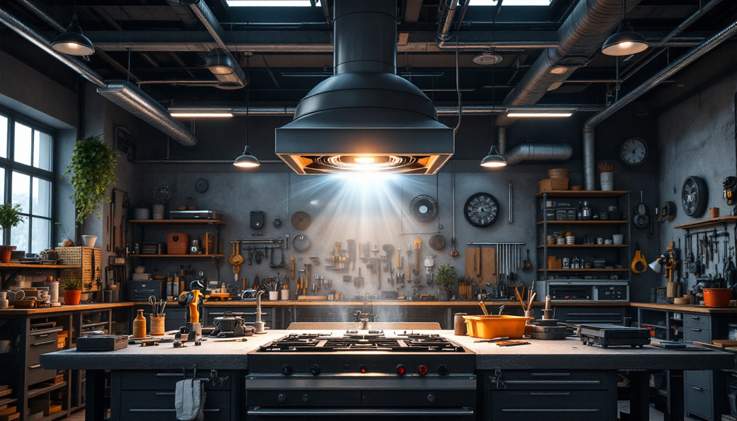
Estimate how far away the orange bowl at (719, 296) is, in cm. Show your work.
Opposite edges: (703, 297), (731, 297)
True size ≈ 28.7 cm
Size in the image = 731 - 703 = 28 px
Focal length ≈ 580 px
Distance from the camera = focal length × true size / size in the image = 580 × 28.7 / 28 = 594.5 cm
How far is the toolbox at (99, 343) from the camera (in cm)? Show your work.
Opposite edges: (76, 342), (128, 342)
True size ≈ 29.4 cm
Size in the image = 128 - 76 = 52 px
Distance from the camera = focal length × true size / size in the image = 580 × 29.4 / 52 = 327.9 cm
